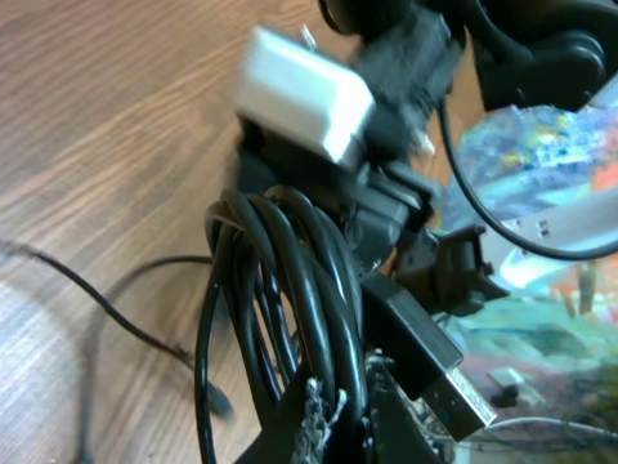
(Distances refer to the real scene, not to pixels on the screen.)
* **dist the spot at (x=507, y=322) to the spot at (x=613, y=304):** 32.1 cm.
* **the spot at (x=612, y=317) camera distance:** 116.0 cm.
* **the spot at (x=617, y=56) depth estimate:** 18.9 cm.
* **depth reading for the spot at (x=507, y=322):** 134.6 cm.
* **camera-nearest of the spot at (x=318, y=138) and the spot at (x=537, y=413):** The spot at (x=318, y=138).
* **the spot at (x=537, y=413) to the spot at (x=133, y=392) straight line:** 171.6 cm.
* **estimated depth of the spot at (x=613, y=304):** 112.9 cm.
